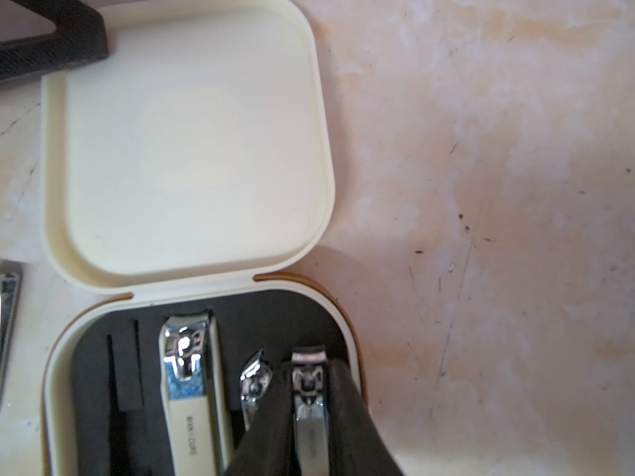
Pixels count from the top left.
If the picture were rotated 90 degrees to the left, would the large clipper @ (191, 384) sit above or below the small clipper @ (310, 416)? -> below
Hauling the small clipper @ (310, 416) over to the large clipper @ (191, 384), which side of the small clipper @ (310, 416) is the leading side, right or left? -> left
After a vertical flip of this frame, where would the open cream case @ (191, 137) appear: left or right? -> left
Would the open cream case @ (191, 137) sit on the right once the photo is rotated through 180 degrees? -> yes
